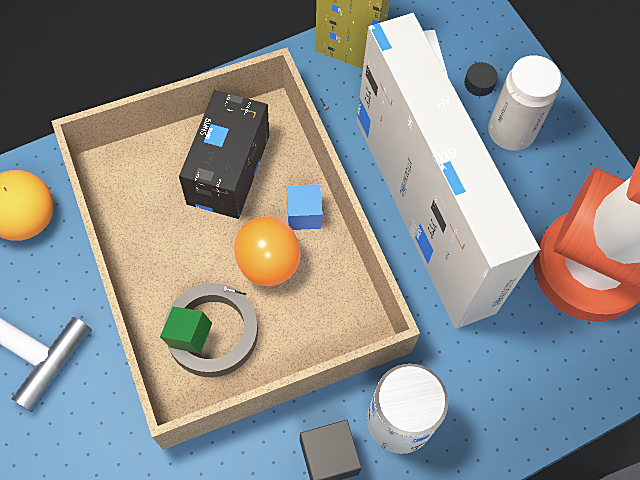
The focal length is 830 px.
Camera distance of the can @ (406, 408)? [centimetres]
Answer: 82.5 centimeters
Looking at this photo, what's the depth of the surface at (311, 356)? [centimetres]
Answer: 95.4 centimeters
farther from camera: the cube @ (330, 452) or the surface at (72, 202)?
Answer: The surface at (72, 202)
Which of the two, the hammer @ (42, 357) or the surface at (163, 59), is further from the camera?
Answer: The surface at (163, 59)
Length of the straight line joining the surface at (311, 356) and the can @ (406, 408)? [centimetres]
Answer: 16.4 centimeters
How far off is the surface at (225, 308) from whoever took this picture? [centimetres]
Answer: 97.5 centimeters
Any idea how far the hammer @ (42, 357) is from the cube @ (330, 452)? [centimetres]
Answer: 33.7 centimeters
How far off is the surface at (367, 273) from whoever took this picture? [centimetres]
Answer: 99.7 centimeters
